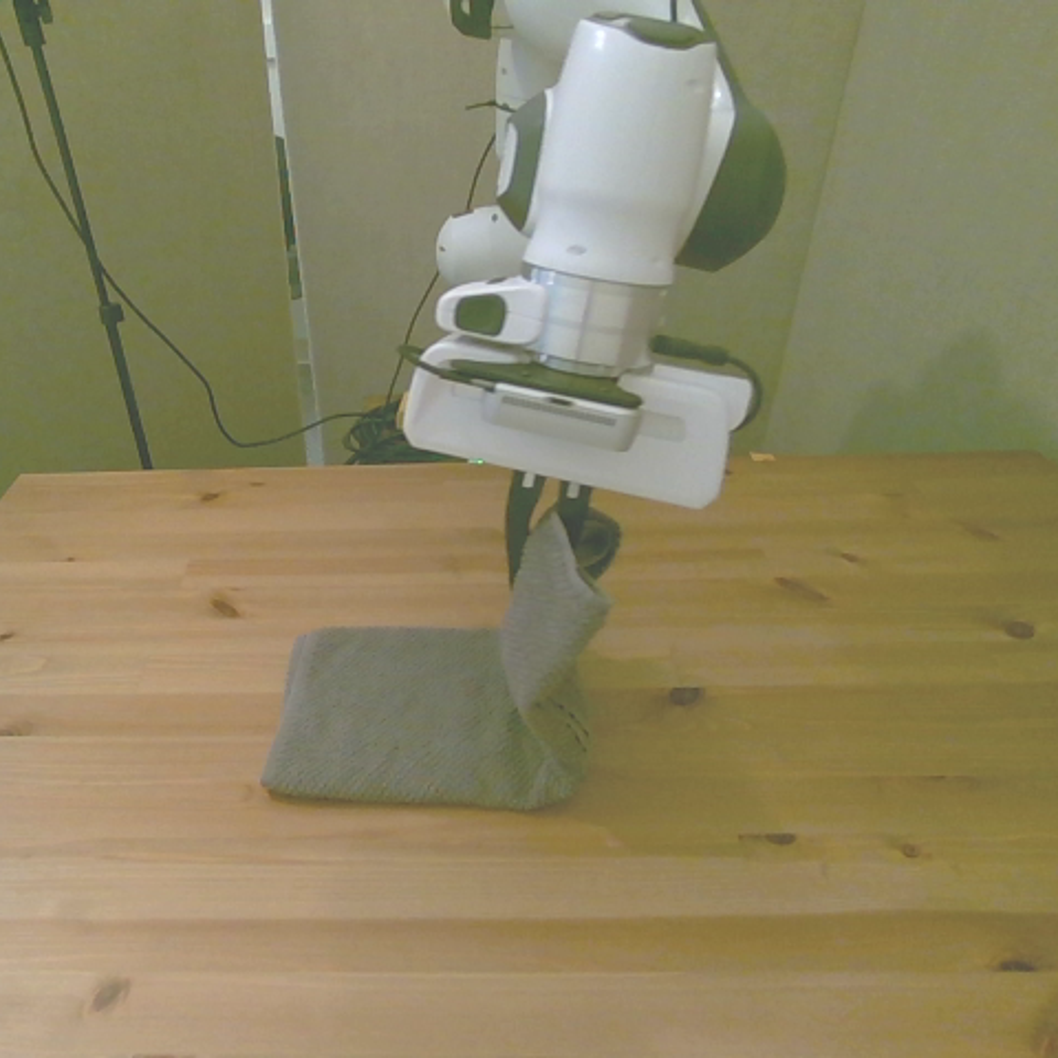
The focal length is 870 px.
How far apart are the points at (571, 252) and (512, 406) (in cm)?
10.1
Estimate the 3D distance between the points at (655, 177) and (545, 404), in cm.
14.2
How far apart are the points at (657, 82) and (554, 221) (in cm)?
8.4
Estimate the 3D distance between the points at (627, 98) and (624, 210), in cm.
5.3
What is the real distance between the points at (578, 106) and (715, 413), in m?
0.185
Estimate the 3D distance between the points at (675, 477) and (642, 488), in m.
0.021
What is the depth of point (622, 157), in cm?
44.8
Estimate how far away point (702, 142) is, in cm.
45.4
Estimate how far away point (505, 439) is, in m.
0.547
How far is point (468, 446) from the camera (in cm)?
55.6
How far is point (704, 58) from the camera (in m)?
0.441
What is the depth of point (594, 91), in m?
0.449
